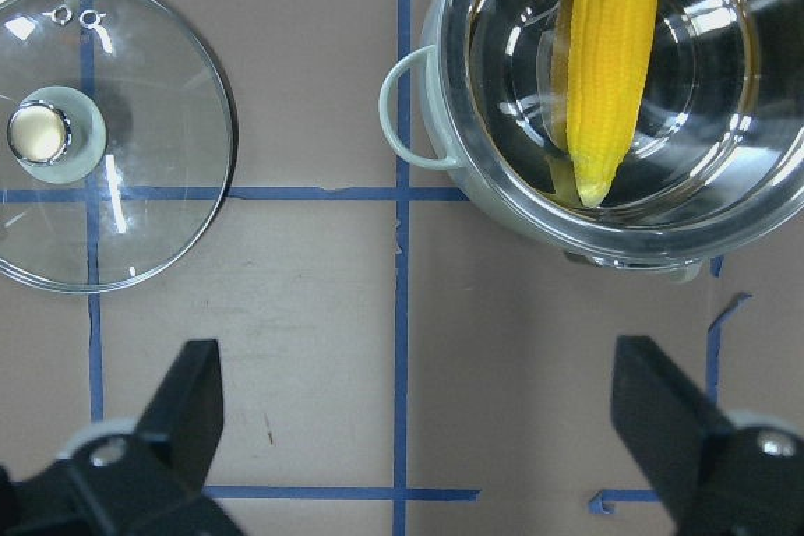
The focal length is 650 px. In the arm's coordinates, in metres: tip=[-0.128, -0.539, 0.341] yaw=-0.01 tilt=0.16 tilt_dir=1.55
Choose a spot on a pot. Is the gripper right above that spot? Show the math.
Pot: pixel (709, 179)
Going straight down, the gripper lands at: (394, 230)
Error right in the image ~ 0.198 m
Error up in the image ~ 0.036 m
Image right, in the arm's axes = (cos(yaw), sin(yaw)) = (cos(-0.01), sin(-0.01)) = (1.000, -0.010)
Image up, in the arm's axes = (-sin(yaw), cos(yaw)) = (0.010, 1.000)
Move = error right * image right + error up * image up = 0.198 * (1.000, -0.010) + 0.036 * (0.010, 1.000) = (0.198, 0.034) m
New position = tip + move = (-0.128, -0.539) + (0.198, 0.034) = (0.070, -0.505) m
Length of the move = sqrt(0.198**2 + 0.034**2) = 0.201 m
Lined up (within 0.02 m)? 0.201 >= 0.02, so no
